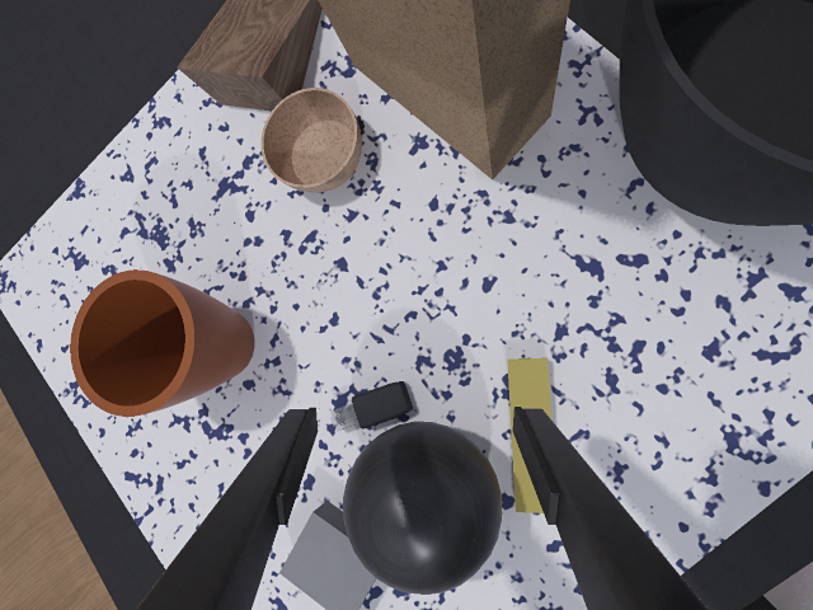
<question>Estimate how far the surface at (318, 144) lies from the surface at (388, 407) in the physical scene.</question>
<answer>163 mm.</answer>
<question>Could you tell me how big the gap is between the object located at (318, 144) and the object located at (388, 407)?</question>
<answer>115 mm.</answer>
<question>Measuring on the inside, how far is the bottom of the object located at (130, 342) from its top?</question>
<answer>69 mm.</answer>
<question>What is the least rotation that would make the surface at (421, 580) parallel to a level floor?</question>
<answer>36°.</answer>
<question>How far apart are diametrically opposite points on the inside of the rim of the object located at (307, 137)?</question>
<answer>55 mm.</answer>
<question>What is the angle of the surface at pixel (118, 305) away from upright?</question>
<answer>6°.</answer>
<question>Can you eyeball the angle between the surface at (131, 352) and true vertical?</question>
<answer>9°.</answer>
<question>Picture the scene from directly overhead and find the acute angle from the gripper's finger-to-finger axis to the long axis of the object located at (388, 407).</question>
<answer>19°.</answer>
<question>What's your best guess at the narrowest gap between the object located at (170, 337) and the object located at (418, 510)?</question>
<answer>83 mm.</answer>
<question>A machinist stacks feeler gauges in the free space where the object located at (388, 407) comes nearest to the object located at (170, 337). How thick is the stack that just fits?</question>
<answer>58 mm.</answer>
